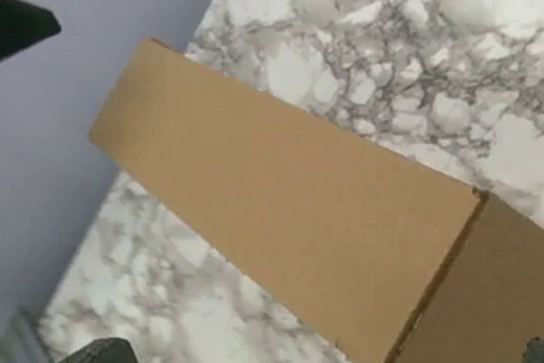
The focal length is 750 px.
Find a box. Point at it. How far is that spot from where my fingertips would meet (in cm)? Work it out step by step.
Where the fingertips would meet: pixel (327, 354), depth ≈ 14.9 cm
Box: pixel (396, 255), depth ≈ 21.9 cm
Forward = object depth - fingertip depth = 21.9 - 14.9 = 7.0 cm
Right of the fingertips ≈ 1.8 cm
Down from the fingertips ≈ -2.0 cm
Distance = √(forward² + right² + down²) = √(7.0² + 1.8² + (-2.0)²) = 7.5 cm
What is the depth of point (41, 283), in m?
0.82
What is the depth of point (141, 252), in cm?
68.7
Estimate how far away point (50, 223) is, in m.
0.80
